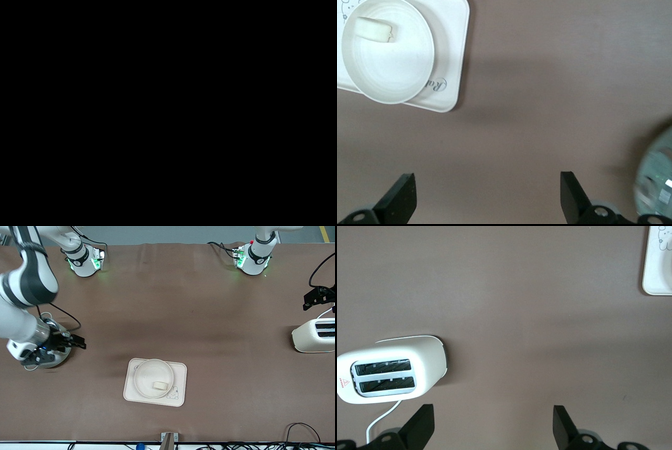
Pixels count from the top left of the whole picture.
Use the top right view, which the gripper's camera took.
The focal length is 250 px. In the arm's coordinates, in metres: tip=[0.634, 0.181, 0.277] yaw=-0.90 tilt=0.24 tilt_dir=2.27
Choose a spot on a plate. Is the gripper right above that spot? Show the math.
Plate: pixel (392, 64)
Spot straight below the gripper: (534, 101)
Error right in the picture ≈ -0.278 m
Error up in the picture ≈ 0.068 m
Picture right, in the arm's axes = (cos(yaw), sin(yaw)) = (cos(-0.90), sin(-0.90)) = (0.622, -0.783)
Picture up, in the arm's axes = (-sin(yaw), cos(yaw)) = (0.783, 0.622)
Move = error right · picture right + error up · picture up = -0.278 · (0.622, -0.783) + 0.068 · (0.783, 0.622) = (-0.120, 0.260) m
New position = tip + move = (0.634, 0.181) + (-0.120, 0.260) = (0.514, 0.441) m
Length of the move = √((-0.120)² + 0.260²) = 0.286 m
Lined up (within 0.02 m)? 0.286 ≥ 0.02, so no
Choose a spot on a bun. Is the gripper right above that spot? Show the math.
Bun: pixel (374, 29)
Spot straight below the gripper: (534, 101)
Error right in the picture ≈ -0.297 m
Error up in the picture ≈ 0.134 m
Picture right, in the arm's axes = (cos(yaw), sin(yaw)) = (cos(-0.90), sin(-0.90)) = (0.622, -0.783)
Picture up, in the arm's axes = (-sin(yaw), cos(yaw)) = (0.783, 0.622)
Move = error right · picture right + error up · picture up = -0.297 · (0.622, -0.783) + 0.134 · (0.783, 0.622) = (-0.080, 0.316) m
New position = tip + move = (0.634, 0.181) + (-0.080, 0.316) = (0.554, 0.497) m
Length of the move = √((-0.080)² + 0.316²) = 0.326 m
Lined up (within 0.02 m)? 0.326 ≥ 0.02, so no
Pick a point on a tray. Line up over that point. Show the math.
Tray: pixel (451, 17)
Spot straight below the gripper: (534, 101)
Error right in the picture ≈ -0.148 m
Error up in the picture ≈ 0.151 m
Picture right, in the arm's axes = (cos(yaw), sin(yaw)) = (cos(-0.90), sin(-0.90)) = (0.622, -0.783)
Picture up, in the arm's axes = (-sin(yaw), cos(yaw)) = (0.783, 0.622)
Move = error right · picture right + error up · picture up = -0.148 · (0.622, -0.783) + 0.151 · (0.783, 0.622) = (0.026, 0.210) m
New position = tip + move = (0.634, 0.181) + (0.026, 0.210) = (0.660, 0.391) m
Length of the move = √(0.026² + 0.210²) = 0.212 m
Lined up to begin with (within 0.02 m)? 0.212 ≥ 0.02, so no
